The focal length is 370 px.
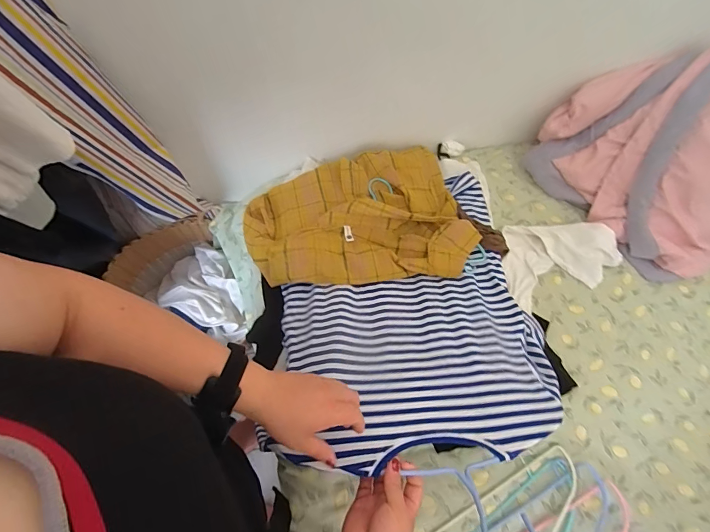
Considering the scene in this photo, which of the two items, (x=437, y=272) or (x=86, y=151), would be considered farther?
(x=437, y=272)

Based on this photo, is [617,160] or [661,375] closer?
[661,375]

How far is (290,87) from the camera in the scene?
2.722 ft

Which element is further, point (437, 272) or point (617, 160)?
point (617, 160)

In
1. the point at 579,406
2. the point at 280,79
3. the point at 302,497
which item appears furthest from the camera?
the point at 280,79

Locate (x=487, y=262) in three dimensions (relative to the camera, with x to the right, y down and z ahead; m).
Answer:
(0.281, -0.008, 0.782)

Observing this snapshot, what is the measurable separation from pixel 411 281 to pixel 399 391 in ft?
0.834

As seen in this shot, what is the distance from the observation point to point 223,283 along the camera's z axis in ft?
3.293

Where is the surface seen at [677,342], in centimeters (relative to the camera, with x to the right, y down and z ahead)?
(66.2, 15.7, 75.8)

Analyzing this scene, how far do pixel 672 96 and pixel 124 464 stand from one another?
109.3 cm

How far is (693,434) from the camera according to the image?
2.265 feet

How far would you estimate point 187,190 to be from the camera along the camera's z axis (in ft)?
2.680

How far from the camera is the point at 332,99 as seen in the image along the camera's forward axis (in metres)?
0.841

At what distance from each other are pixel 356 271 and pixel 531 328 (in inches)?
13.86

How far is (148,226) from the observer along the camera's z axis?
37.78 inches

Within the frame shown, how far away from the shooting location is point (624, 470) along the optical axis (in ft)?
2.164

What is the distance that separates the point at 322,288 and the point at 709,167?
79.6 cm

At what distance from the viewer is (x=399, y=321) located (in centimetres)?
67.1

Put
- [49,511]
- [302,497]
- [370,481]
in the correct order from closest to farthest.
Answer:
1. [49,511]
2. [370,481]
3. [302,497]

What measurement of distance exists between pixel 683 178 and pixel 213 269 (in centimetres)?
110.8

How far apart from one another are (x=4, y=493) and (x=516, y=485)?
719 mm

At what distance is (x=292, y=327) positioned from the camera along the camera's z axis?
26.07 inches

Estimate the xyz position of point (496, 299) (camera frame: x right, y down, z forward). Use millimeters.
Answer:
(280, 66, 734)
